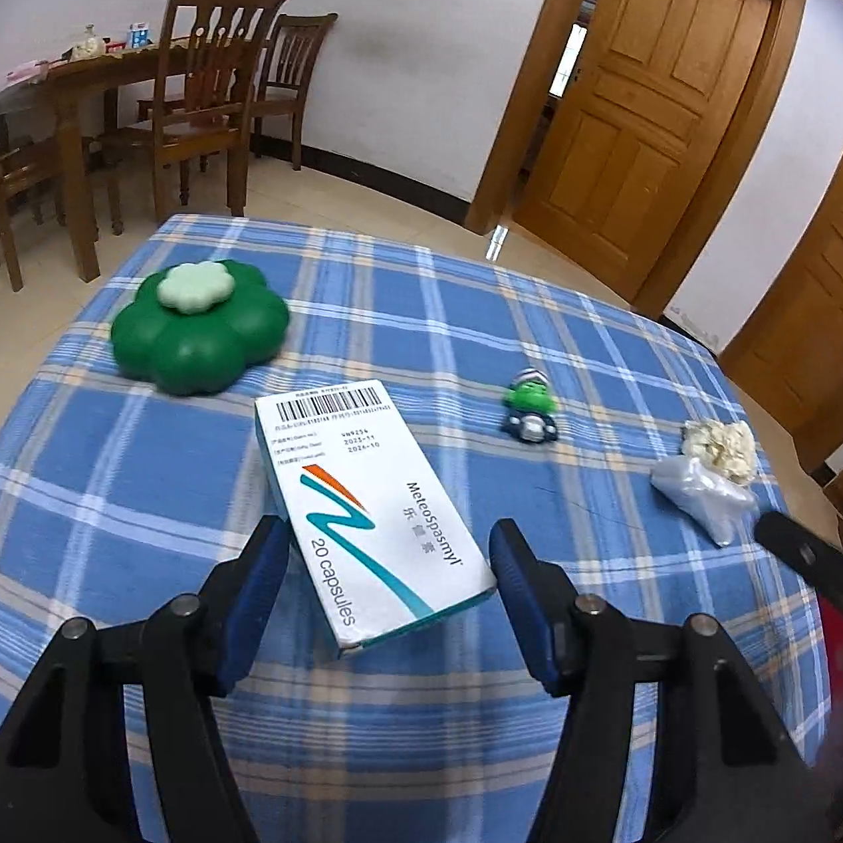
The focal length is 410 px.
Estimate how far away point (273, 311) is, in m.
0.20
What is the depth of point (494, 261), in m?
1.58
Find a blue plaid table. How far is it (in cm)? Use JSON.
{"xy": [465, 325], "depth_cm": 25.8}
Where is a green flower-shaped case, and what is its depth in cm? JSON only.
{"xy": [199, 325], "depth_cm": 17.0}
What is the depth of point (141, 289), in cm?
18.0
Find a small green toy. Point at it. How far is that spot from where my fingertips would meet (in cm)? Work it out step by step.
Where the fingertips would meet: at (393, 525), depth ≈ 13.1 cm
Small green toy: at (528, 411), depth ≈ 20.6 cm
Ahead = object depth - fingertip depth = 20.6 - 13.1 = 7.5 cm
Right of the fingertips ≈ 7.0 cm
Down from the fingertips ≈ -3.8 cm
Distance = √(ahead² + right² + down²) = √(7.5² + 7.0² + (-3.8)²) = 10.9 cm
